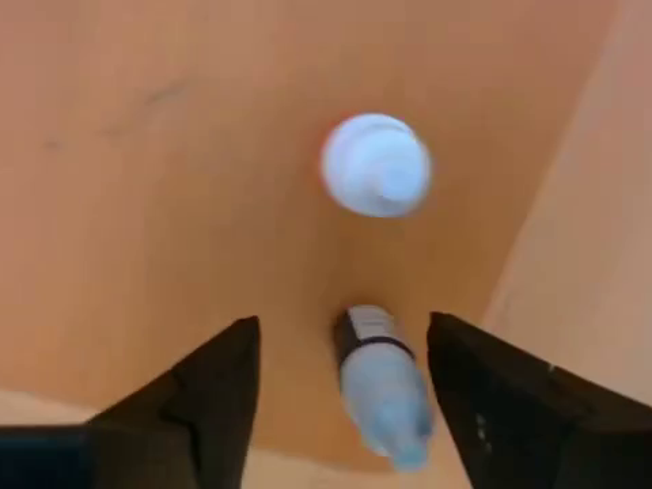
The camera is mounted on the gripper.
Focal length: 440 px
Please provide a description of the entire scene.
The photograph looks down on an orange-brown wooden-looking surface, with paler areas beyond its edges. A rounded white object stands near the upper centre, and a small bottle with a pale top and a dark band lies below it. Two dark gripper fingers enter from the bottom, one on either side of the bottle, and the image is rather blurry.
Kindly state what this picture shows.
The picture shows a blurry view of a dark two-fingered gripper positioned around a small pale-topped bottle on an orange-brown surface, with another white object nearby.
Report the point-to-point distance between the small pale-capped bottle at pixel <378, 387> and the point at <82, 117>. Round it.
About 9 cm
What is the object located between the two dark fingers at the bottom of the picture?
A small bottle with a pale top
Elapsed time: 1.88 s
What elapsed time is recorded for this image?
The recorded elapsed time is 1.88 s.
Please give distance of the point at <481, 307> from the point at <243, 69>. Round it.
About 9 cm
How far from the camera would you say the small pale-capped bottle at pixel <378, 387> is? Round it.
About 8 cm
